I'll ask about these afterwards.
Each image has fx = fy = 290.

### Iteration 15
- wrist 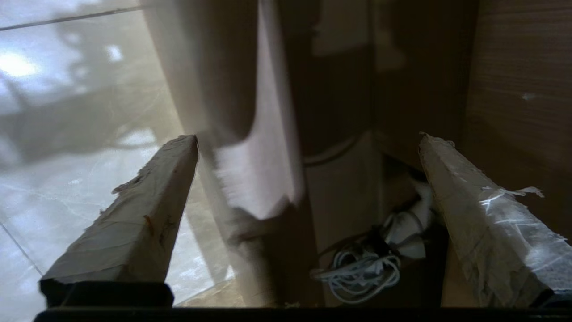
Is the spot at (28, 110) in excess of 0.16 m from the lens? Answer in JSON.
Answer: {"answer": true}

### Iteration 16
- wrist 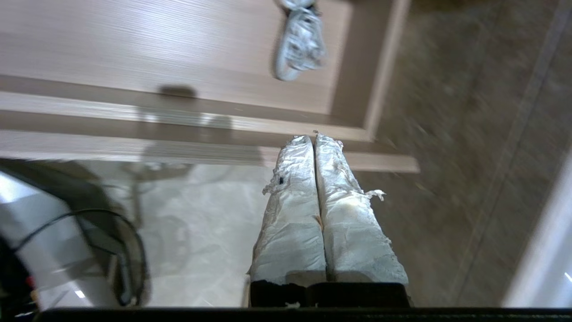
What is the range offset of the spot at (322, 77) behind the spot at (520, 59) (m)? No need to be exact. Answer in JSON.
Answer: {"answer_m": 0.18}
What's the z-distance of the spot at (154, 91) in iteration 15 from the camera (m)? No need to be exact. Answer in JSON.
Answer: {"answer_m": 0.45}
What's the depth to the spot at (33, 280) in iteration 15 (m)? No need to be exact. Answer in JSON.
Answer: {"answer_m": 0.46}
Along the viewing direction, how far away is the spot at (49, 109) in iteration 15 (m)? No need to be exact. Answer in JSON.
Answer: {"answer_m": 0.39}
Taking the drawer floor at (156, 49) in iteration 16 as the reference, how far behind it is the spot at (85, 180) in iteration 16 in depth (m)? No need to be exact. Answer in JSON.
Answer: {"answer_m": 0.18}
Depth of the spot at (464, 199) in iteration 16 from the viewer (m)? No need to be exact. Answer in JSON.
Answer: {"answer_m": 0.40}
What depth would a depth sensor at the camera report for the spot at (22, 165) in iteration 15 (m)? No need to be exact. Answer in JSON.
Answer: {"answer_m": 0.40}
